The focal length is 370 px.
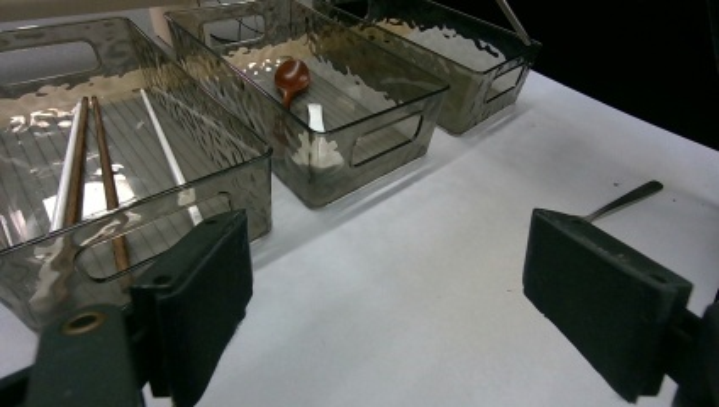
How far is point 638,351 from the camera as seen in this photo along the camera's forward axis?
6.7cm

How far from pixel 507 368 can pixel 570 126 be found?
0.358 meters

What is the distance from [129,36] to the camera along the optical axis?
0.364 metres

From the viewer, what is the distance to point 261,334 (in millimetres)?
226

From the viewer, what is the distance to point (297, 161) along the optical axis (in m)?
0.286

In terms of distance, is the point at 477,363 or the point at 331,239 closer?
the point at 477,363

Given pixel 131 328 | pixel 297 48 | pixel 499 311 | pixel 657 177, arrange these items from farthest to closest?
pixel 297 48 > pixel 657 177 > pixel 499 311 > pixel 131 328

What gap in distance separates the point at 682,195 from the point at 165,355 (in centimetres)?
50.2

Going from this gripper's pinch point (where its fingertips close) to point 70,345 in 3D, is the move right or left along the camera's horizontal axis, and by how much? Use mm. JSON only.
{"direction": "left", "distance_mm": 53}

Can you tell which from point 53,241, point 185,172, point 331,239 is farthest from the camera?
point 185,172

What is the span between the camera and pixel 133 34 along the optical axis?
1.162ft

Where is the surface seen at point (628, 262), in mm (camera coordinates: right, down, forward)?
(52, 11, 70)

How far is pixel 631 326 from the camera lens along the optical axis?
2.65 inches

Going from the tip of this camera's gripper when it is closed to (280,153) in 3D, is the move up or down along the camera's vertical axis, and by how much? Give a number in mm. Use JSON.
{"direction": "up", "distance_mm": 49}

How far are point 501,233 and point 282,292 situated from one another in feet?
0.621

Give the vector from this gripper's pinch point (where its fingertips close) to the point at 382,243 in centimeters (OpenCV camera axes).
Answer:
(0.9, 2.3, 17.7)

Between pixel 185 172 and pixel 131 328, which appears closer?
pixel 131 328

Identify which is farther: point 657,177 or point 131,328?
point 657,177

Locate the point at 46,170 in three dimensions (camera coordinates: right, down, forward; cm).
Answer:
(-25.4, -2.7, 29.6)

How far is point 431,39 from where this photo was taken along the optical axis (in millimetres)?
545

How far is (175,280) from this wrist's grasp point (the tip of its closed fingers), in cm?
6.5

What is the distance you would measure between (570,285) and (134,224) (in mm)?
199

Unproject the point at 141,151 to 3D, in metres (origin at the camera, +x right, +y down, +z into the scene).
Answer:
(-0.194, -0.047, 0.326)

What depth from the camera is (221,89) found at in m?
0.342

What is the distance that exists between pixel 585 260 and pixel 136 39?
419 millimetres

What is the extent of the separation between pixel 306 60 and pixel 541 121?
12.37 inches

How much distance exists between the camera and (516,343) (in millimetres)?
244
